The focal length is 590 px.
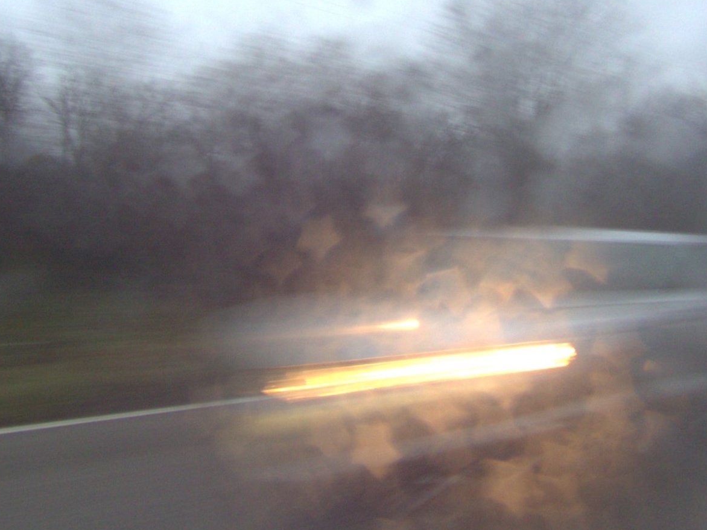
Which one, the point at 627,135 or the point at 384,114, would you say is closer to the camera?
the point at 384,114

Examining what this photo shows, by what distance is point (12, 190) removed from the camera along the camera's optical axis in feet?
27.5

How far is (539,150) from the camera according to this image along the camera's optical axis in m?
15.0

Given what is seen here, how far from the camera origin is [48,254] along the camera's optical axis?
29.2 ft

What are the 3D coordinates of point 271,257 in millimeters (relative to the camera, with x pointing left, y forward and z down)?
(1443, 10248, -130)

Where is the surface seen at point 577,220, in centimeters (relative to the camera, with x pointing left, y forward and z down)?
(-595, 1630, -114)

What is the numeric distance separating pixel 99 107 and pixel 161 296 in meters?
3.24

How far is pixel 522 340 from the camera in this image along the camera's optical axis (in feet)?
14.4

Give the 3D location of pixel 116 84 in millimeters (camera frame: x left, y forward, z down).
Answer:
(3833, 9242, -2808)

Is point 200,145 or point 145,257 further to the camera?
point 200,145

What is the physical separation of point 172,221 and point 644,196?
544 inches

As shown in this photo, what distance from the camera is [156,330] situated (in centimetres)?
820

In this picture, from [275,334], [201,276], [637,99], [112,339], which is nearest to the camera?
[112,339]

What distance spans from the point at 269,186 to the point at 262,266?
1.36 metres

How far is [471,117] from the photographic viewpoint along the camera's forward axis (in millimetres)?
13636

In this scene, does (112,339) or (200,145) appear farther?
(200,145)

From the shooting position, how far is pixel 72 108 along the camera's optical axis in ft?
29.6

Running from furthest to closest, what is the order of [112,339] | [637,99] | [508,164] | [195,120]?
[637,99]
[508,164]
[195,120]
[112,339]

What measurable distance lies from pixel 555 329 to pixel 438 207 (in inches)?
351

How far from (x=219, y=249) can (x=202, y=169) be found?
4.44ft

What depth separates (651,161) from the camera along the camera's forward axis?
17815mm

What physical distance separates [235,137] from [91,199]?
8.41 feet

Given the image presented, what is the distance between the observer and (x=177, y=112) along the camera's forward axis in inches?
400
